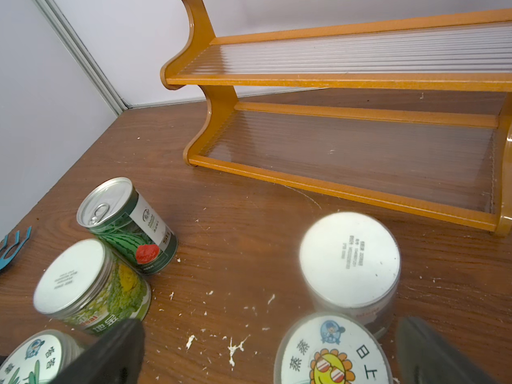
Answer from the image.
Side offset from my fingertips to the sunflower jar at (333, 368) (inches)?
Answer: Roughly 2.1 in to the right.
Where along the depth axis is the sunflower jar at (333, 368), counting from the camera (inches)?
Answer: The sunflower jar at (333, 368) sits about 7.8 in away.
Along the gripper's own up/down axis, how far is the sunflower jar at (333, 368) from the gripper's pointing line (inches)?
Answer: 4.6 in down.
